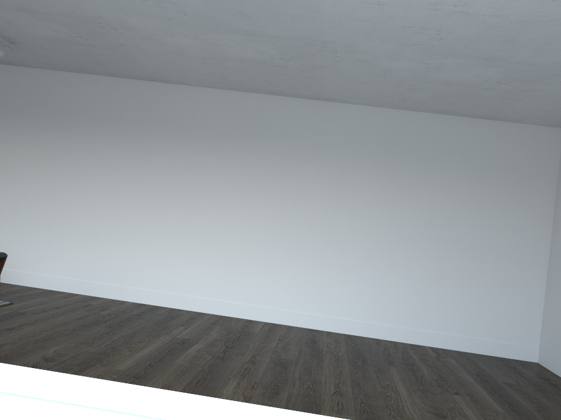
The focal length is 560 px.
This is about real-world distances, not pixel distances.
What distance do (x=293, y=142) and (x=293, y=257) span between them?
164 cm

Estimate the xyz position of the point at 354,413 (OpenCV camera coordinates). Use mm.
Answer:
(572, 1587, 4399)

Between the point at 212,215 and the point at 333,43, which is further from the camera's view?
the point at 212,215

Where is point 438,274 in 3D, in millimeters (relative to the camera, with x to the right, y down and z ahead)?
(2184, 894, 7783)

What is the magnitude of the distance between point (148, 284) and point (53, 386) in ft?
19.3

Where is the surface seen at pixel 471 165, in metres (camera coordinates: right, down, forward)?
(2.65, -0.62, 7.80)

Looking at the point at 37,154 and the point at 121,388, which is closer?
the point at 121,388

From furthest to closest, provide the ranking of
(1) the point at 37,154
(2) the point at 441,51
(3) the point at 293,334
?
(1) the point at 37,154 > (3) the point at 293,334 > (2) the point at 441,51

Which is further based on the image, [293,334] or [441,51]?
[293,334]

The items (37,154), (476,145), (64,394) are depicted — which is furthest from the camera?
(37,154)

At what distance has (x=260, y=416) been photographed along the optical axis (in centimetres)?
231

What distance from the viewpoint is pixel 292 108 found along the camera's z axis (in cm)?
805

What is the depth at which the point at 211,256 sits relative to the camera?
806 cm

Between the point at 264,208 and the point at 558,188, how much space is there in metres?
4.04

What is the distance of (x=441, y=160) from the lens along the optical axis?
25.7 ft

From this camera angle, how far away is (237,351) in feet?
19.5

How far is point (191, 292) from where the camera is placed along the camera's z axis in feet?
26.5

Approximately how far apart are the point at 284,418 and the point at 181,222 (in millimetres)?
6005

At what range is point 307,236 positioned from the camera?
26.1 feet

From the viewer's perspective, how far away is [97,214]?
8231mm

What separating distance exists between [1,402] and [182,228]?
18.4 ft

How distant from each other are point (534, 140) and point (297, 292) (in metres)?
3.91

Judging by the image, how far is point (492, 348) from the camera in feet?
25.2
